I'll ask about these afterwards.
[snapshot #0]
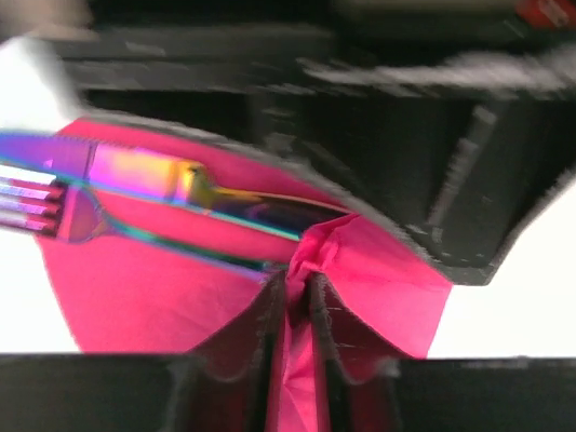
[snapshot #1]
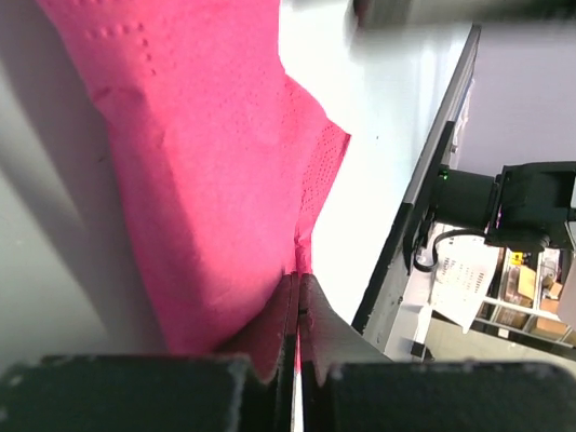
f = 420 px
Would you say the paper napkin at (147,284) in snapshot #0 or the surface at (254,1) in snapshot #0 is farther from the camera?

The paper napkin at (147,284) in snapshot #0.

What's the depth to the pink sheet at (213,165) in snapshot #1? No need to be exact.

Approx. 7cm.

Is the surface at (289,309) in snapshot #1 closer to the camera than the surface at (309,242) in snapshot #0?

Yes.

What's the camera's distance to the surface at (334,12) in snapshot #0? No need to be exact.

Approx. 7cm.

